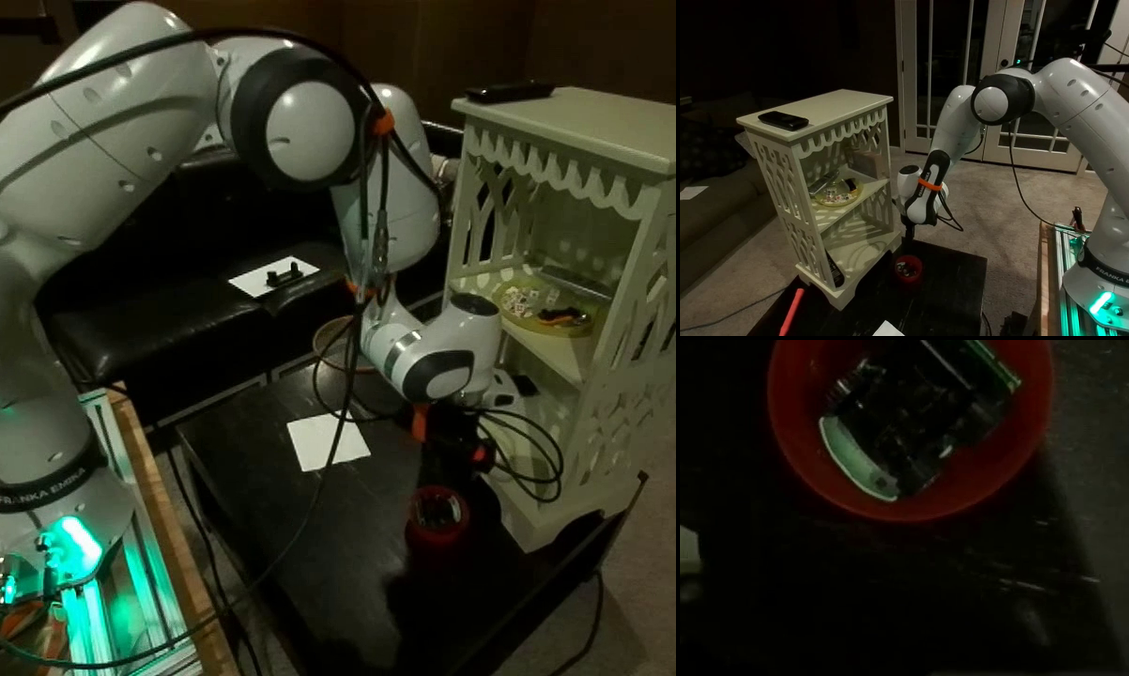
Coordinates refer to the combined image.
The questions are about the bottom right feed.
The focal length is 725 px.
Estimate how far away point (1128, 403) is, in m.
0.350
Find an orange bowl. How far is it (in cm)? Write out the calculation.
Position in the image: (804, 354)
Endpoints: (766, 385), (1052, 385)
Size in pixels = 1052 - 766 = 286 px
Physical size ~ 12.0 cm
Depth = focal length * physical size / size in pixels = 725 * 12.0 / 286 = 30.4 cm
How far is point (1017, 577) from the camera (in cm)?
38.3
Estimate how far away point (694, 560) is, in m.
0.361
